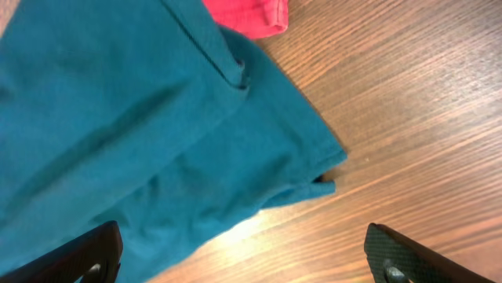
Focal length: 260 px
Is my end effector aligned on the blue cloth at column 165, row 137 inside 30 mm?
No.
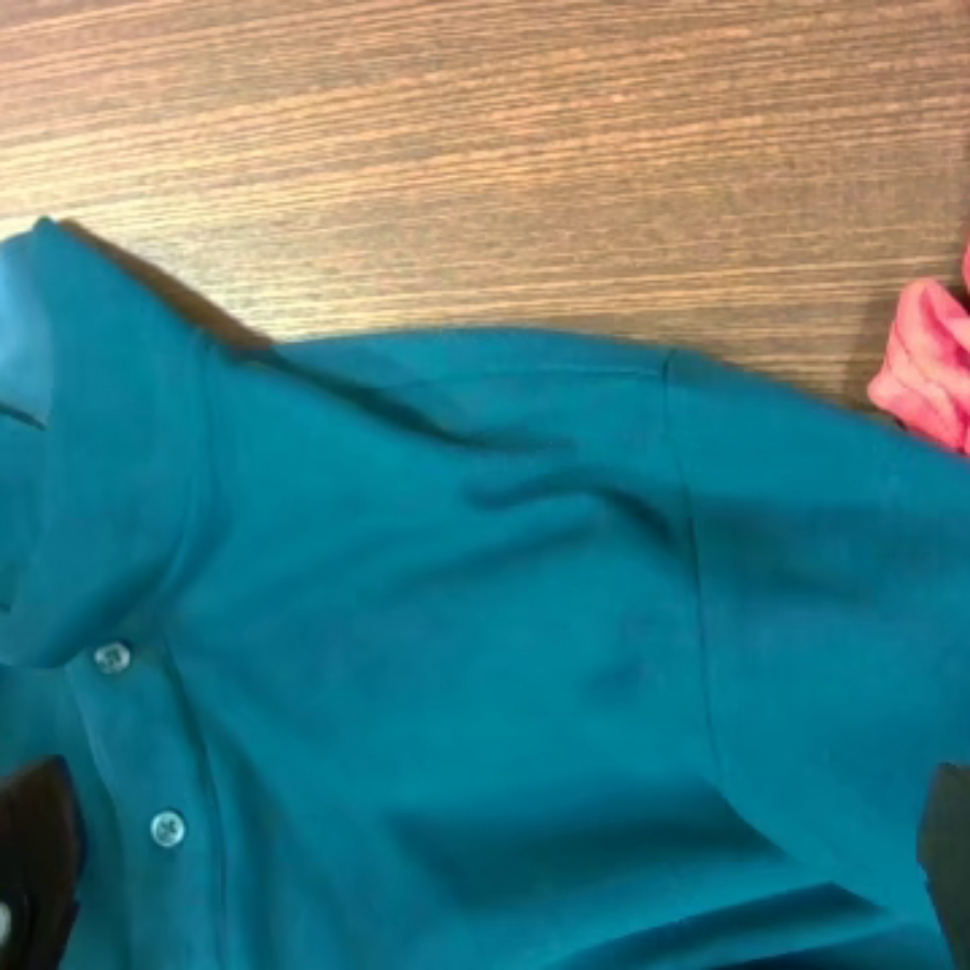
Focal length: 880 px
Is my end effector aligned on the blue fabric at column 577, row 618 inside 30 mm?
No.
